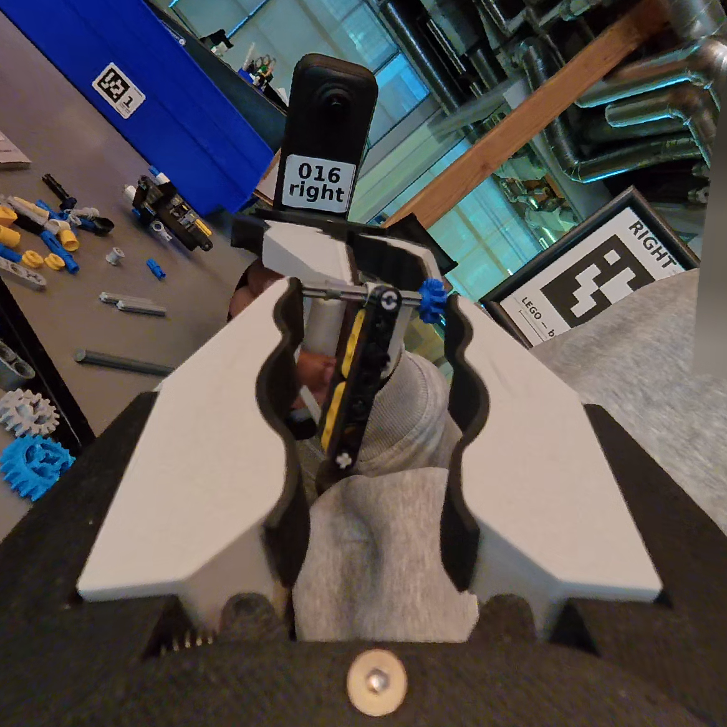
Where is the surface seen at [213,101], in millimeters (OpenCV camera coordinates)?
(-142, -254, 479)

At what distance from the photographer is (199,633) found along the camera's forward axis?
0.223 ft

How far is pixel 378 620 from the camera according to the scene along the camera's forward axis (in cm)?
18.7

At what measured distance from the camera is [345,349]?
14.5 cm

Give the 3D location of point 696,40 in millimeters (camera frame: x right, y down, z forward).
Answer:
(1623, -1571, 2283)

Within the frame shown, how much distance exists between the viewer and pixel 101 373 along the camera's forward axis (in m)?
0.22

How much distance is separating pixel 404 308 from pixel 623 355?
0.604 ft

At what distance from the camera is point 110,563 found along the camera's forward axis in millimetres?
68

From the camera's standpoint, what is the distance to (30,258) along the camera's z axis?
0.23m

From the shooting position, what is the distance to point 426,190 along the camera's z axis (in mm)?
2893

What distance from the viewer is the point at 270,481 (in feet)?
0.26

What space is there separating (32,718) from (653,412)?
278 millimetres

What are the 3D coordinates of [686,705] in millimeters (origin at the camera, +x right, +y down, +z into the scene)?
(34, 35, 52)

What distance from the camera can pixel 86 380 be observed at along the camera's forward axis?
0.677 feet
